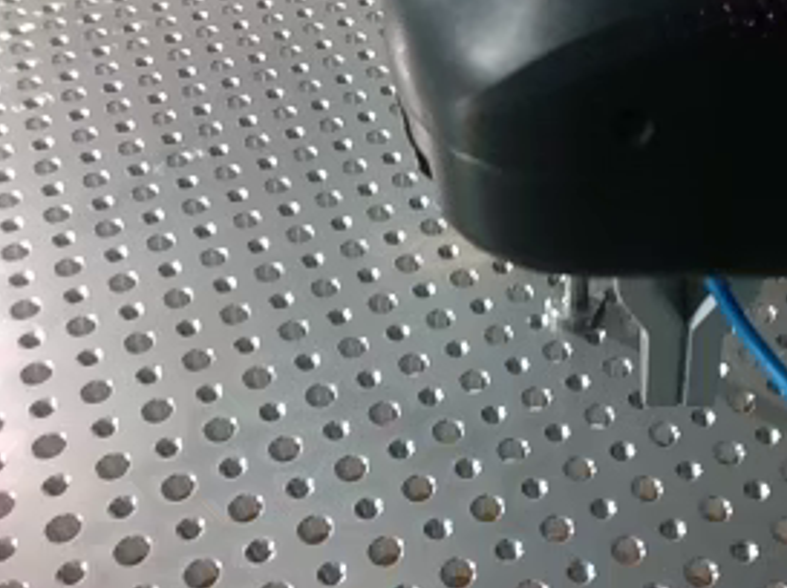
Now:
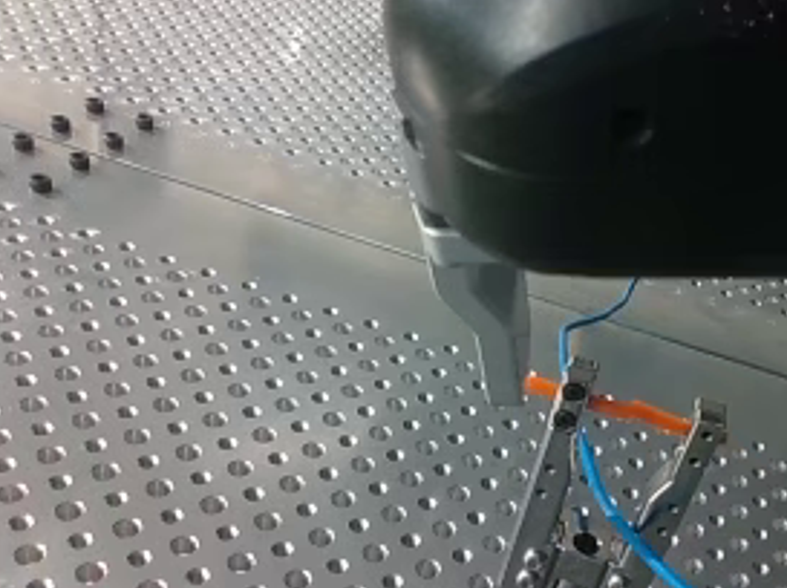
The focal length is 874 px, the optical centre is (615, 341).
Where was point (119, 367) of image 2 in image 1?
[275, 2]
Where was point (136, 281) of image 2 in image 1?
out of view
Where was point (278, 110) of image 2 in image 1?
out of view
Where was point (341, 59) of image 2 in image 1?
out of view
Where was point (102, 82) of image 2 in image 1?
out of view
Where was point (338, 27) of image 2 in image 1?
out of view
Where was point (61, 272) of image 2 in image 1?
out of view
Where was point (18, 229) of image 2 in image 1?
out of view
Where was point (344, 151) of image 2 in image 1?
out of view
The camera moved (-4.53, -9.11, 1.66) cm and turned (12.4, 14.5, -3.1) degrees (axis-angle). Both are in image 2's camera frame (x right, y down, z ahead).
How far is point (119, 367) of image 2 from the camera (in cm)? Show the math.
In image 1: (275, 2)
Lens distortion: small
With the camera's turn undone = (275, 2) rotated by (-12.4, -14.5, 3.1) degrees = (36, 150)
Disparity in y = 150 − 367 = -217 px
Pixels from centre = 150 − 341 = -191 px
Depth = (focal length × move down − pixels from centre × move ahead) ÷ disparity = (874 × (-9.11) − (-191) × 1.66) ÷ (-217) = (-7962.14 − (-317.06)) ÷ (-217) = -7645.08 ÷ (-217) = 35.2 cm
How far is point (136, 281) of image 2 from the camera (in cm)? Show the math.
In image 1: out of view, so can't triangulate
Depth by eye ≈ 40.4 cm
